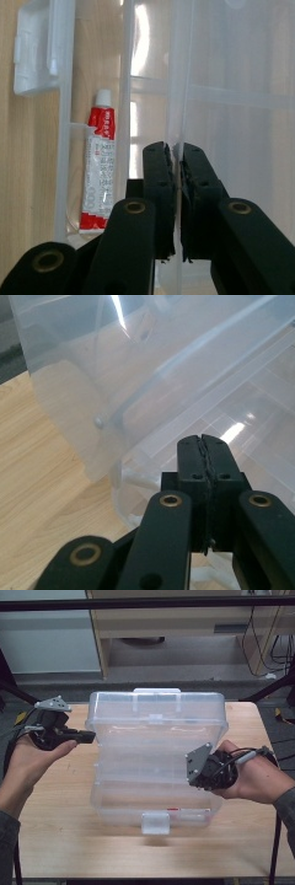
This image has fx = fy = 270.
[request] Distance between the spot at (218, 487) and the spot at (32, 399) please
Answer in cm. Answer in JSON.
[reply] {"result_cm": 40.4}
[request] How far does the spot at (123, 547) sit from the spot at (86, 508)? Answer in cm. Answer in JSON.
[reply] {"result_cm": 28.1}
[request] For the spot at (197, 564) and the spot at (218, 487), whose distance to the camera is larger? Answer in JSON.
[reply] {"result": "spot at (197, 564)"}
